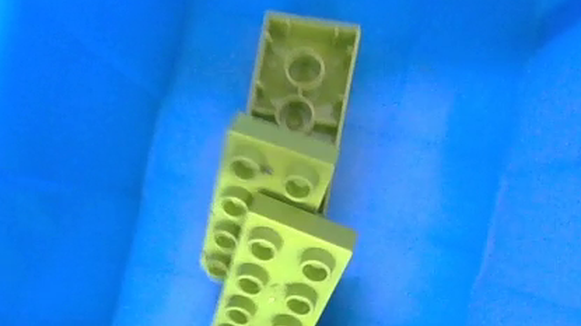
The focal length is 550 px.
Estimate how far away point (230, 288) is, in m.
0.162
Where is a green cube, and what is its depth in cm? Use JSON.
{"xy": [266, 157], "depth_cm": 15.3}
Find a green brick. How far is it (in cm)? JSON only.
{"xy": [291, 258], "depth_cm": 14.9}
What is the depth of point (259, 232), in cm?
14.9
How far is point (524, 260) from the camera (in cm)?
16.4
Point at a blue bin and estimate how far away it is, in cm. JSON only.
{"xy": [14, 262], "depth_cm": 12.3}
